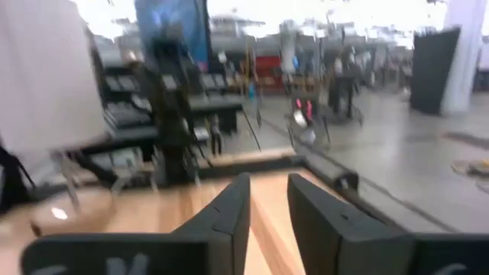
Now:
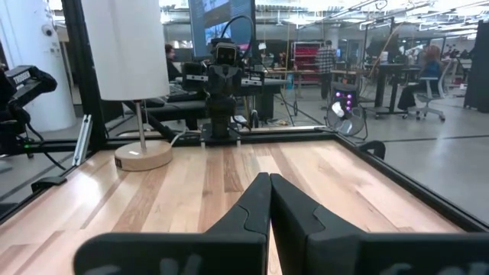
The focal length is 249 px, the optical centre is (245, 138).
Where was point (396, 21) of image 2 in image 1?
[346, 34]
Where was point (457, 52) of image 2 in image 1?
[398, 60]
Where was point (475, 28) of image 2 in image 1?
[412, 41]
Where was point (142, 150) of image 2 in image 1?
[73, 206]
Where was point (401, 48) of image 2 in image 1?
[352, 59]
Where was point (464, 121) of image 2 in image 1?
[410, 123]
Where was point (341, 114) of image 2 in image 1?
[304, 125]
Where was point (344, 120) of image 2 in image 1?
[306, 129]
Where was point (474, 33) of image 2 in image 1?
[412, 44]
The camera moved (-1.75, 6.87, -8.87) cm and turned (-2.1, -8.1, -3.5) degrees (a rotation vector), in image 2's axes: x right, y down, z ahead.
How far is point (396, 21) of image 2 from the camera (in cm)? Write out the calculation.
Same point in image 1: (346, 34)
Lens distortion: small
Corrected for the turn = (346, 34) rotated by (2.1, 8.1, 3.5) degrees = (399, 23)
Parallax in x = 399 − 396 = 3 px, too small to triangulate
Depth by eye ≈ 415.5 cm
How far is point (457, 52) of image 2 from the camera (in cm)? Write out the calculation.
Same point in image 1: (398, 60)
Lens distortion: small
Corrected for the turn = (398, 60) rotated by (2.1, 8.1, 3.5) degrees = (459, 53)
Parallax in x = 459 − 457 = 2 px, too small to triangulate
Depth by eye ≈ 422.5 cm
